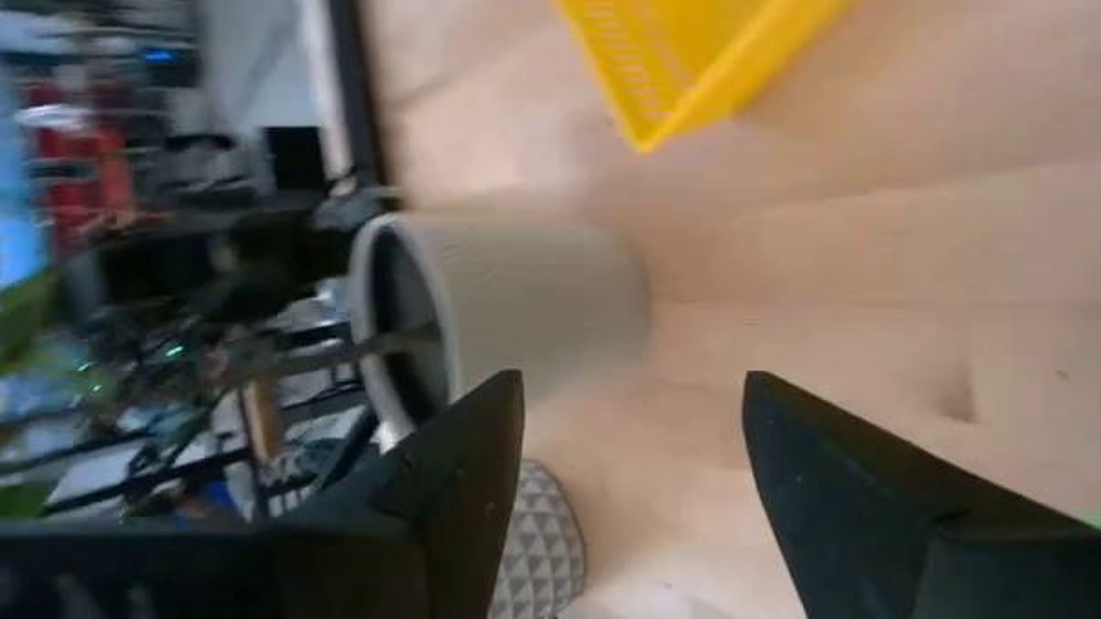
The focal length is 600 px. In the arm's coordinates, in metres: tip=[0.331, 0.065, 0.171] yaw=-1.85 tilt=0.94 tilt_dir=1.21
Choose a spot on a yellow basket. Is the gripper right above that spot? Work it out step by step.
Yellow basket: at (703, 30)
Going straight down, the gripper lands at: (1017, 255)
Offset right in the picture ~ -0.152 m
Offset up in the picture ~ 0.087 m
Picture right, in the arm's axes = (cos(yaw), sin(yaw)) = (cos(-1.85), sin(-1.85)) = (-0.276, -0.961)
Picture up, in the arm's axes = (-sin(yaw), cos(yaw)) = (0.961, -0.276)
Move = offset right * picture right + offset up * picture up = -0.152 * (-0.276, -0.961) + 0.087 * (0.961, -0.276) = (0.126, 0.122) m
New position = tip + move = (0.331, 0.065) + (0.126, 0.122) = (0.457, 0.187) m
Distance to move = sqrt(0.126**2 + 0.122**2) = 0.175 m
Lined up (within 0.02 m)? 0.175 >= 0.02, so no
